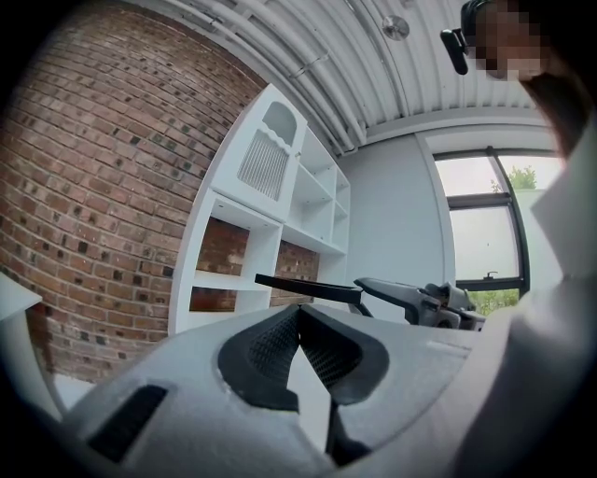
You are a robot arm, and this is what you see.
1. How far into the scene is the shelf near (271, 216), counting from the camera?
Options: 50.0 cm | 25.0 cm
50.0 cm
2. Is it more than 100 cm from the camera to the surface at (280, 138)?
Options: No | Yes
No
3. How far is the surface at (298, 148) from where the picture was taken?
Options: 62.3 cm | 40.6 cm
62.3 cm
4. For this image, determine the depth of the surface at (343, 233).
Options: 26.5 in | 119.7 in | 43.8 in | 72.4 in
43.8 in
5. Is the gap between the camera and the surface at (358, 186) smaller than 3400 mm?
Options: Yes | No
Yes
